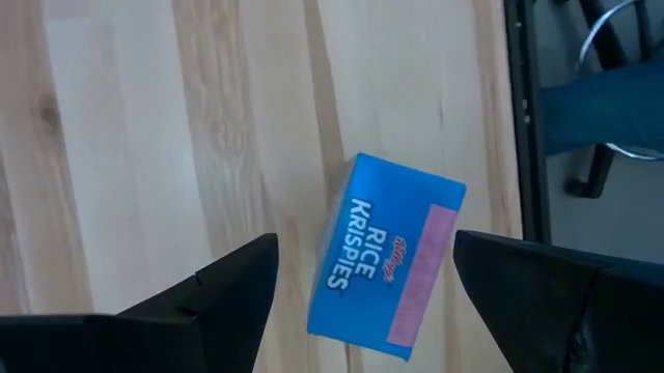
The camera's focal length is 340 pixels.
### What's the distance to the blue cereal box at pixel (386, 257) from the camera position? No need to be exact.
13 cm

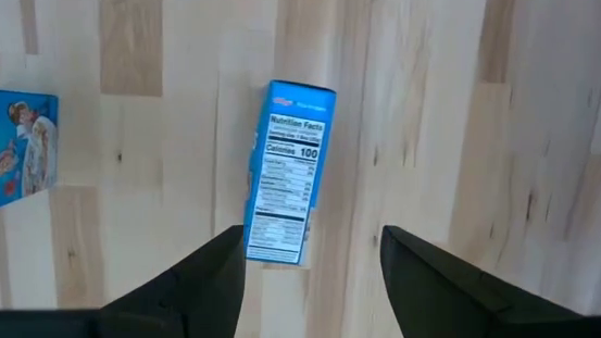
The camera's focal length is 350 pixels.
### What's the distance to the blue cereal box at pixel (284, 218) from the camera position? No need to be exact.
24 cm

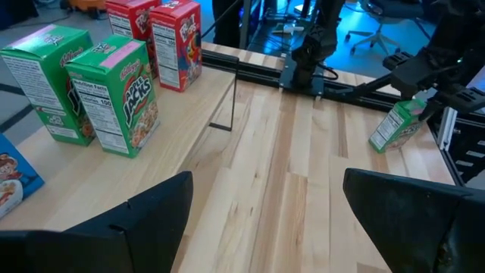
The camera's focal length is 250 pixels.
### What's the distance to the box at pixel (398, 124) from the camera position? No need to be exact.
52 cm

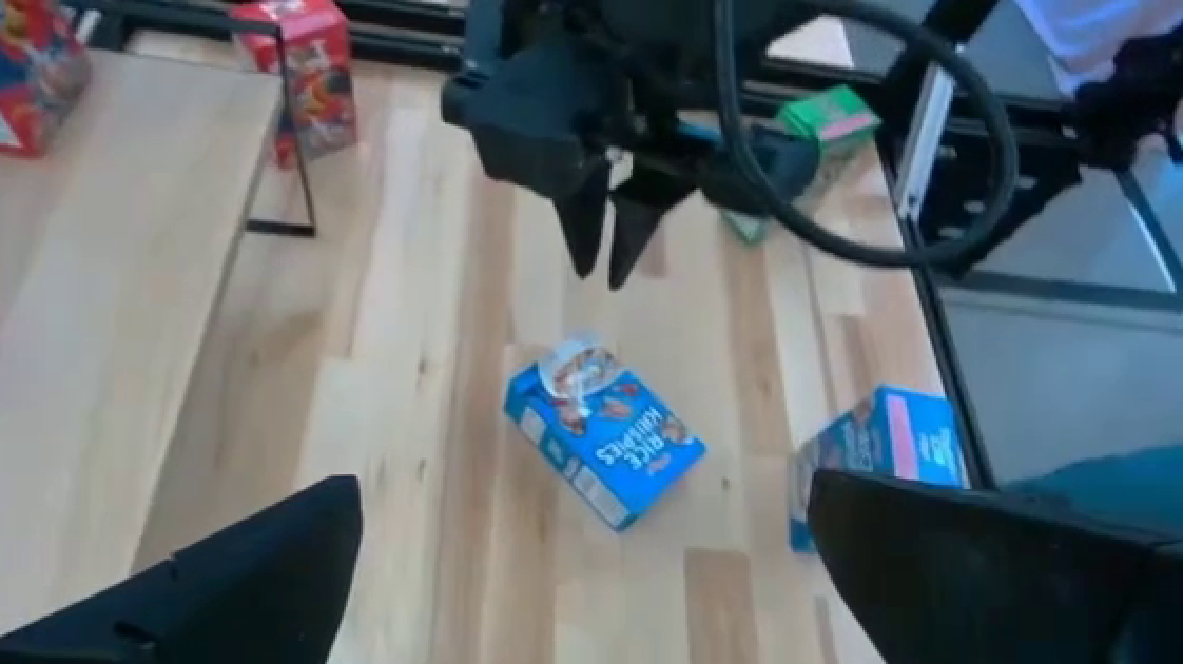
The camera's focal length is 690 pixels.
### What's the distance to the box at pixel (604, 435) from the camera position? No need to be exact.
45 cm

